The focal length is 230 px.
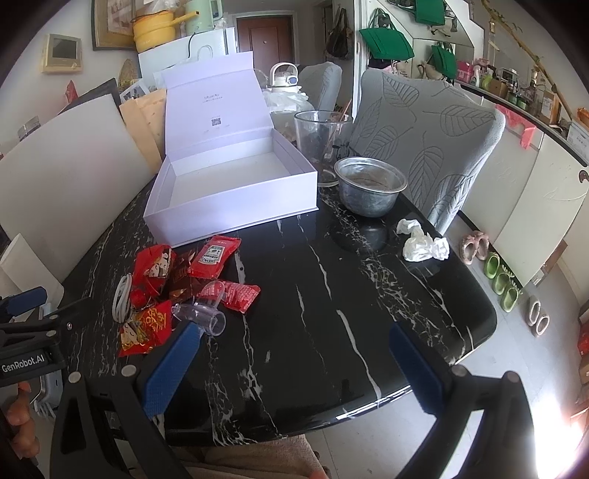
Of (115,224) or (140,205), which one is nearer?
(115,224)

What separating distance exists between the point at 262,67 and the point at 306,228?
13.693 feet

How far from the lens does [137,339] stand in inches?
6.43

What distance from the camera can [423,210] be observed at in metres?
0.418

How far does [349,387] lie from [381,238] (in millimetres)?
180

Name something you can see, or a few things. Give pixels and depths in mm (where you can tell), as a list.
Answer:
- open white box (236, 184)
- metal bowl (370, 186)
- clear plastic cup (201, 313)
- glass pitcher (322, 144)
- coiled white cable (122, 295)
- red ketchup sachet (215, 256): 238 mm

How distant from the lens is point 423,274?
22.6cm

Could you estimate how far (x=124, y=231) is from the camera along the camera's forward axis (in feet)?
1.001

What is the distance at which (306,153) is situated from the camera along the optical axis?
0.304 meters

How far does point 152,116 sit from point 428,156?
62.2 centimetres

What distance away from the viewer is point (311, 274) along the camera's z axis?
0.769ft

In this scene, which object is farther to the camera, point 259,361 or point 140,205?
point 140,205

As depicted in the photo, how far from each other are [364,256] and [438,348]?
0.130 m

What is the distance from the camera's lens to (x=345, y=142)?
288 mm

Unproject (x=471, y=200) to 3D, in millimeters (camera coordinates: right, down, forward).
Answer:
(1327, -405, 1266)

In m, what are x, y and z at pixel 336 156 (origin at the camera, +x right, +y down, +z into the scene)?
(0.063, -0.141, 0.299)

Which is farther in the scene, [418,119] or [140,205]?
[418,119]

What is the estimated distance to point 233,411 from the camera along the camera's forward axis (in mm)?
145
